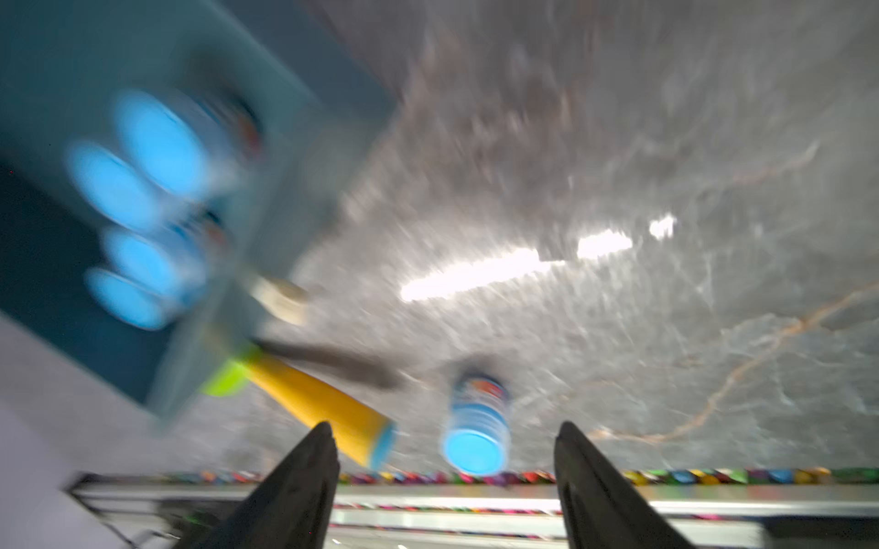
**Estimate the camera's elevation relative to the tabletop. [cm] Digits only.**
13.2

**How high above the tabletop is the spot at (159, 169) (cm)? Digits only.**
4.1

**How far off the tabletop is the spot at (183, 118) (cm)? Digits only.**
3.5

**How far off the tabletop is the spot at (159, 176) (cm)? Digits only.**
4.1

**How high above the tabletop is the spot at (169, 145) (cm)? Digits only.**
3.9

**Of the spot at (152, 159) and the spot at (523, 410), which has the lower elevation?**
spot at (523, 410)

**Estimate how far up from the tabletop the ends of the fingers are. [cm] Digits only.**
7.2

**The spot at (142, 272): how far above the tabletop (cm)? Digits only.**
3.9

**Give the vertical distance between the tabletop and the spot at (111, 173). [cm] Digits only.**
4.2

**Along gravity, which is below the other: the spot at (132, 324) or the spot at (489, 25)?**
spot at (489, 25)

